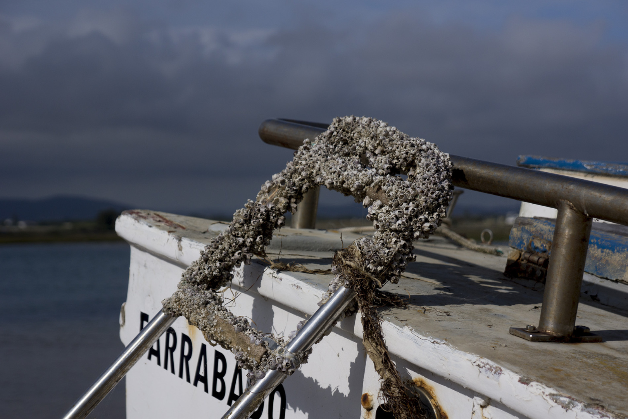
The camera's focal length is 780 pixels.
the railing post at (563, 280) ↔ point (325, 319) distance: 29.7 cm
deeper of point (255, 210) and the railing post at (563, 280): point (255, 210)
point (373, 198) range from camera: 105.7 cm
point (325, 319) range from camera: 98.0 cm
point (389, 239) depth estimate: 101.0 cm
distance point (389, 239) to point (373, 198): 7.4 cm
